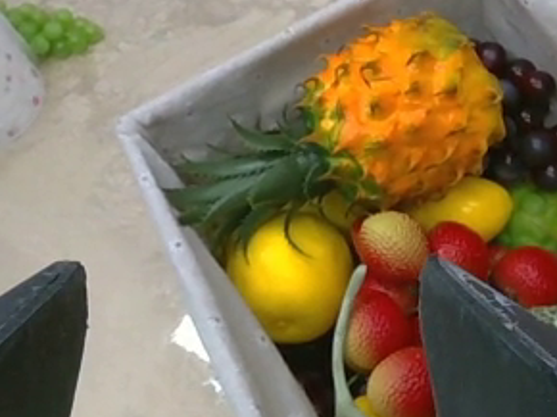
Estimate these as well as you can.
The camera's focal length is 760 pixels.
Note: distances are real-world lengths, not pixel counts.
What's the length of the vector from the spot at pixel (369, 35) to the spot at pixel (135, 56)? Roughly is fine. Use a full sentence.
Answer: From the spot at pixel (369, 35) to the spot at pixel (135, 56) it is 359 mm.
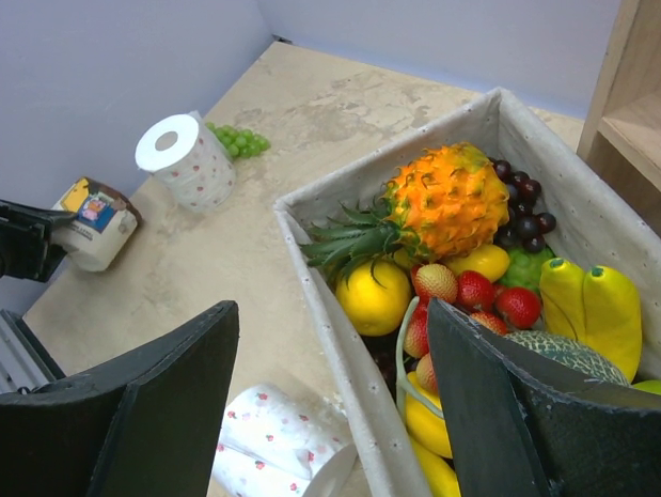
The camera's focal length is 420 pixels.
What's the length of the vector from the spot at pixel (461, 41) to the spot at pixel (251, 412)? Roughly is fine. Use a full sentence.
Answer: From the spot at pixel (461, 41) to the spot at pixel (251, 412) it is 565 mm.
